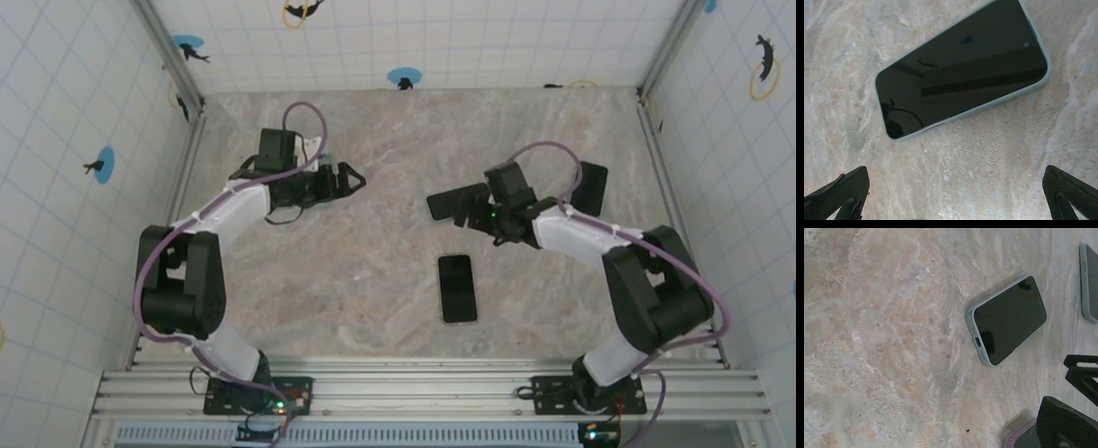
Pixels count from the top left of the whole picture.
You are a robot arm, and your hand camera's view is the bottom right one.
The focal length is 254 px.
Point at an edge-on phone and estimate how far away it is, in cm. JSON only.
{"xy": [1091, 282], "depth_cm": 48.0}
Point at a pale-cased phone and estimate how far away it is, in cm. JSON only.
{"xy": [1007, 321], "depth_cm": 30.3}
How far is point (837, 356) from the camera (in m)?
0.189
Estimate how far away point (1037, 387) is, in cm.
34.8
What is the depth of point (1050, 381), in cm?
36.8
